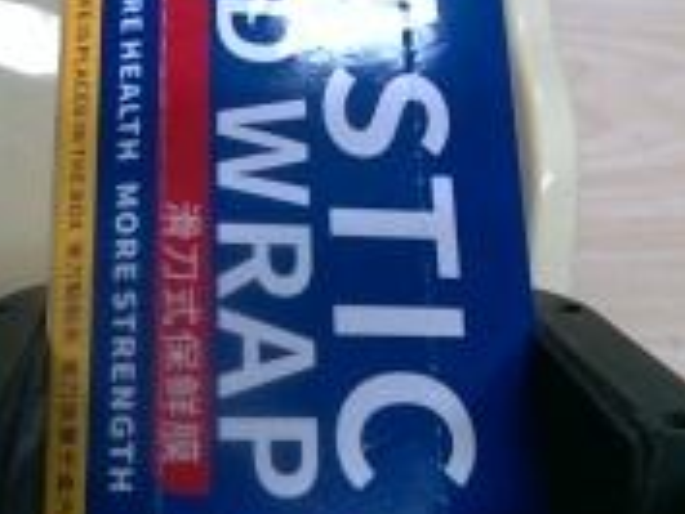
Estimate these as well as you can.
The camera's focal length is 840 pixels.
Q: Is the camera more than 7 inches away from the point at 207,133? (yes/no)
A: no
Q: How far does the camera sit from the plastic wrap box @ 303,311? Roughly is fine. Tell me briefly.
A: It's 3 inches away.
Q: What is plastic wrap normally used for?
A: It is used to cover food and keep it fresh.
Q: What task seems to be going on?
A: Gripping or picking up a box
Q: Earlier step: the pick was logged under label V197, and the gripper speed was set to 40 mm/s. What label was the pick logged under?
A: V197
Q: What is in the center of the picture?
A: A blue plastic wrap box
